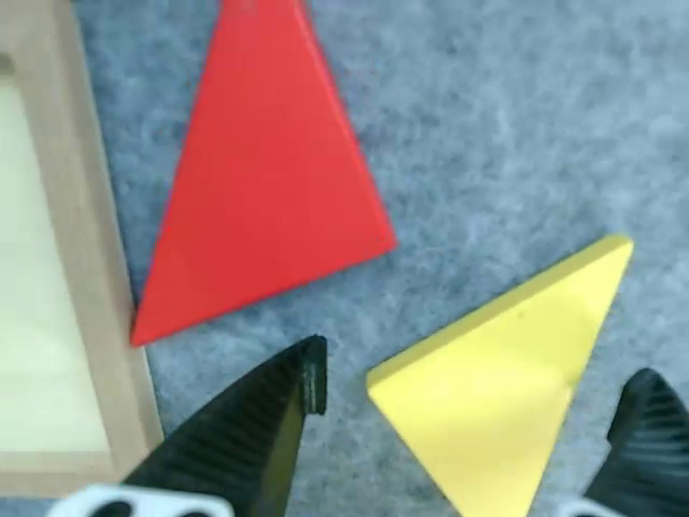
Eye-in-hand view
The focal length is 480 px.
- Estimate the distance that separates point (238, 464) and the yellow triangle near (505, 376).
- Around 6.5 centimetres.
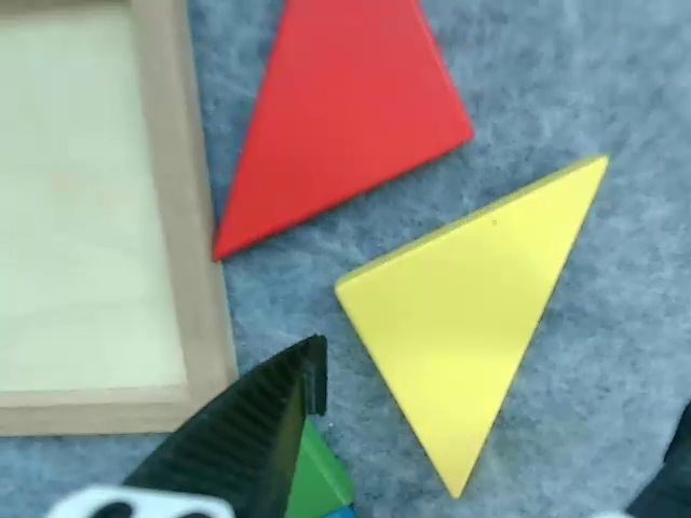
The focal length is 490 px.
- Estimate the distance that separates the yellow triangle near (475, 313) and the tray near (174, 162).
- Around 7.9 centimetres.
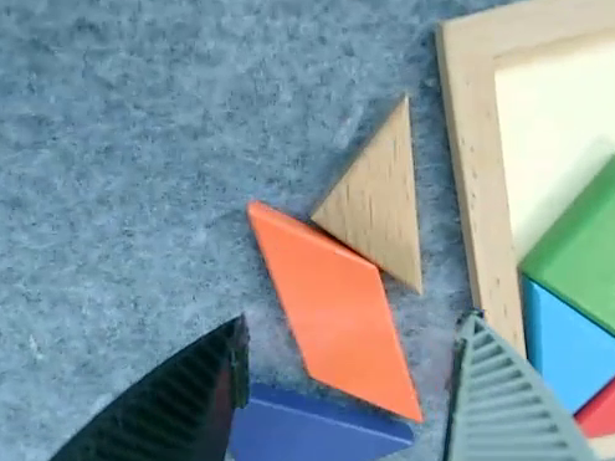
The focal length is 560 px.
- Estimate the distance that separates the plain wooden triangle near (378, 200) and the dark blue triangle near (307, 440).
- Around 6.9 centimetres.
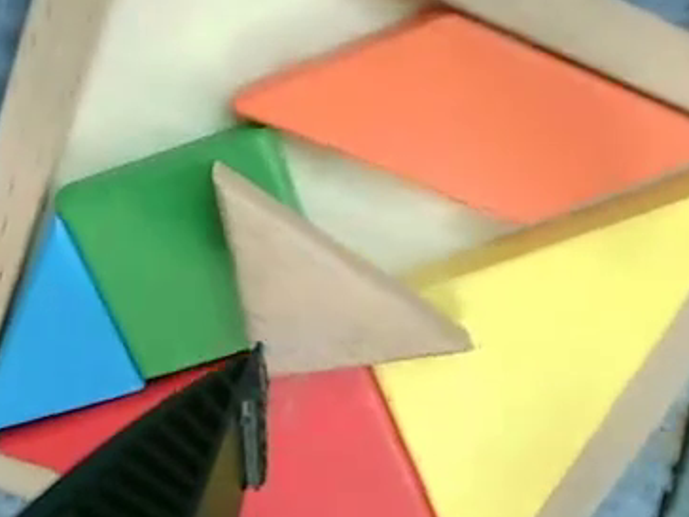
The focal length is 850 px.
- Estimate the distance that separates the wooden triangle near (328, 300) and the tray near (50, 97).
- Around 5.1 centimetres.
